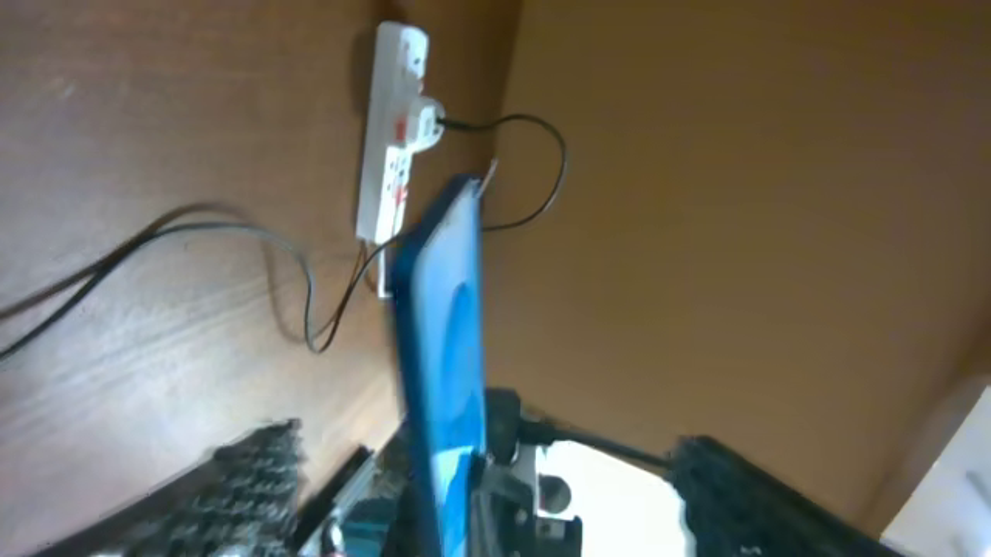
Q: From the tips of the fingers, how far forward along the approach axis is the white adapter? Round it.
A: That'd be 15 inches.
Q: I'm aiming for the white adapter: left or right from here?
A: Left, as far as I can tell.
